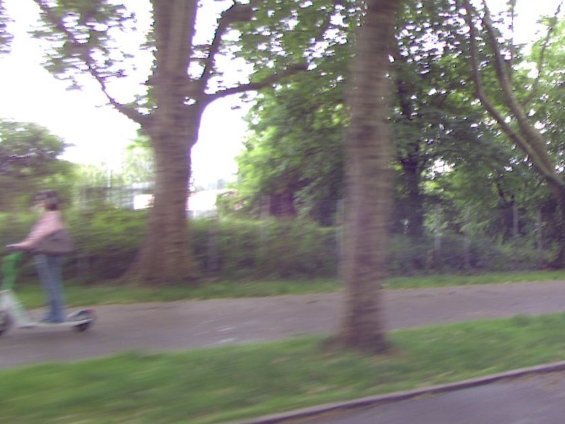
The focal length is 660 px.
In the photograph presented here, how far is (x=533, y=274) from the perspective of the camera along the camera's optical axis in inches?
730

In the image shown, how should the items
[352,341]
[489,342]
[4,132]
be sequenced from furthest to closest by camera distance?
[4,132] > [489,342] > [352,341]

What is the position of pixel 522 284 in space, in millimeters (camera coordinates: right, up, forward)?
(6095, -1777, 16174)

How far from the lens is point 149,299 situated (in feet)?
41.2

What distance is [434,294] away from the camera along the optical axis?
45.9 feet

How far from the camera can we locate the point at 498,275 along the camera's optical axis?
1864 centimetres

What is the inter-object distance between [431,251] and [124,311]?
10.4m

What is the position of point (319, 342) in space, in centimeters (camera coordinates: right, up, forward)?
(46, -152, 805)

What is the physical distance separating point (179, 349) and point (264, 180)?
2038 cm

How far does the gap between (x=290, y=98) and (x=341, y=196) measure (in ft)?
13.2

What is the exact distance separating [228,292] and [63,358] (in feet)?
20.1

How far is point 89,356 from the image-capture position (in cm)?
763

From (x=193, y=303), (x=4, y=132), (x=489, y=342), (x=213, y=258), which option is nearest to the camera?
(x=489, y=342)

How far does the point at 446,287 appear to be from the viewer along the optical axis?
49.6 feet

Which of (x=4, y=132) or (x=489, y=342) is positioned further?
(x=4, y=132)

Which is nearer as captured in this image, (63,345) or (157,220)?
(63,345)

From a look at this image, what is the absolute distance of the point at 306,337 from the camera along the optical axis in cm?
844

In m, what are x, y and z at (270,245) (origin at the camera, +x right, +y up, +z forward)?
(-0.26, -0.79, 16.52)

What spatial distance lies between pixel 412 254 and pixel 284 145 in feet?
29.1

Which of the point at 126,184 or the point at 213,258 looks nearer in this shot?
the point at 126,184

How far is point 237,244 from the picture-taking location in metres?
17.7

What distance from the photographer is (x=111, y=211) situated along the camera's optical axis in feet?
48.2

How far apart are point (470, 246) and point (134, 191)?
11.5m
